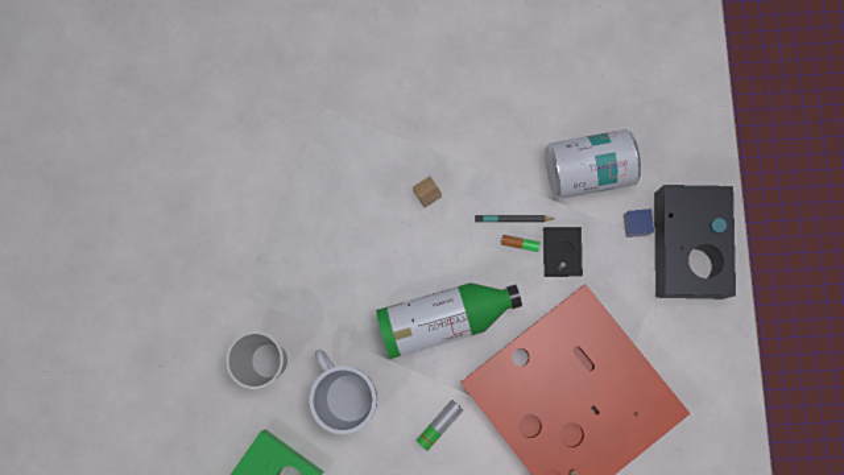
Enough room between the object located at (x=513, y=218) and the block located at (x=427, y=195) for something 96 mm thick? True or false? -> false
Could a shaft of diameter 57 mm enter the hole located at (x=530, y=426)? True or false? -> false
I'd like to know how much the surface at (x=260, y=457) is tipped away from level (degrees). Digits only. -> 1
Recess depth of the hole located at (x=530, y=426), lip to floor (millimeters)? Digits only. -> 22
